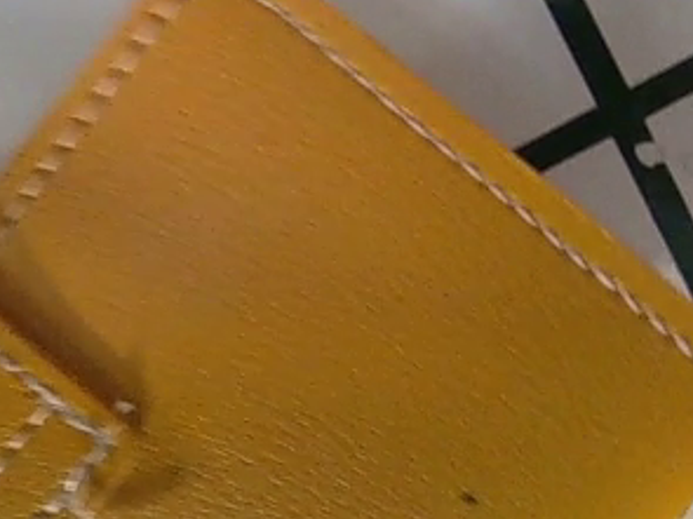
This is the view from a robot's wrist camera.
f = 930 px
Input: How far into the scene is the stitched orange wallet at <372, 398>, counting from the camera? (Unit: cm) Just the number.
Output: 9.1
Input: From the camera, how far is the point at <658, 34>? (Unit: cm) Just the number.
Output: 10.9
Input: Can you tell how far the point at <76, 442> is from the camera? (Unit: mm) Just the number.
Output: 84
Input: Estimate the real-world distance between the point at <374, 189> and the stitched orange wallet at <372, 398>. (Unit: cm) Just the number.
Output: 2.0
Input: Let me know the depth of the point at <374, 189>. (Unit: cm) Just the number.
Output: 8.8
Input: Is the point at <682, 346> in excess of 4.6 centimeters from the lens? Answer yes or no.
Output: Yes
